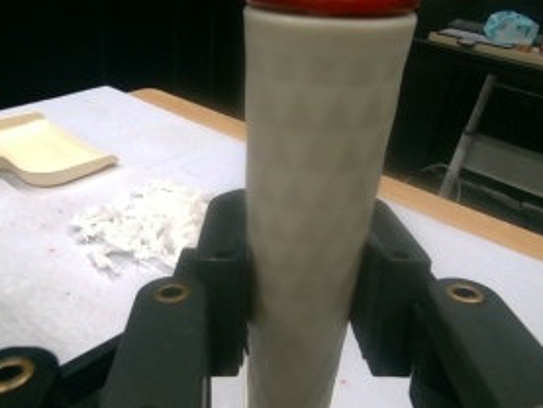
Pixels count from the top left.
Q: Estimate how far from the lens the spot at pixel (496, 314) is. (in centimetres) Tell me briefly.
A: Seen from the camera, the spot at pixel (496, 314) lies at a depth of 6.6 centimetres.
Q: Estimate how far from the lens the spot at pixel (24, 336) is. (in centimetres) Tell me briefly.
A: Seen from the camera, the spot at pixel (24, 336) lies at a depth of 28.9 centimetres.
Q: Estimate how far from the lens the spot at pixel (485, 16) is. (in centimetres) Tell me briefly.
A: Seen from the camera, the spot at pixel (485, 16) lies at a depth of 161.6 centimetres.
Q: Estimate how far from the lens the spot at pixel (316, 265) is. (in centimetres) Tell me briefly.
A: Seen from the camera, the spot at pixel (316, 265) lies at a depth of 8.0 centimetres.
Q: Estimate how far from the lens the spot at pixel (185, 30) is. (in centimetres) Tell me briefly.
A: Seen from the camera, the spot at pixel (185, 30) lies at a depth of 154.5 centimetres.
